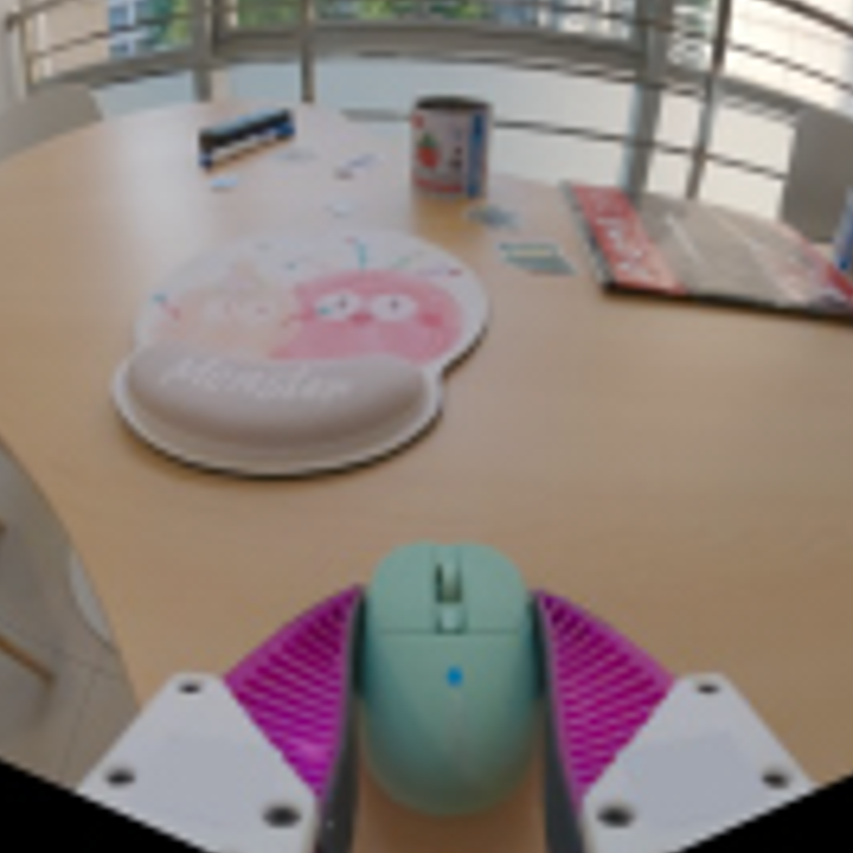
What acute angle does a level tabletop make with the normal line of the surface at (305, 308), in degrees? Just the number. 88
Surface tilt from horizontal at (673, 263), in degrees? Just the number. 1
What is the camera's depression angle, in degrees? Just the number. 45
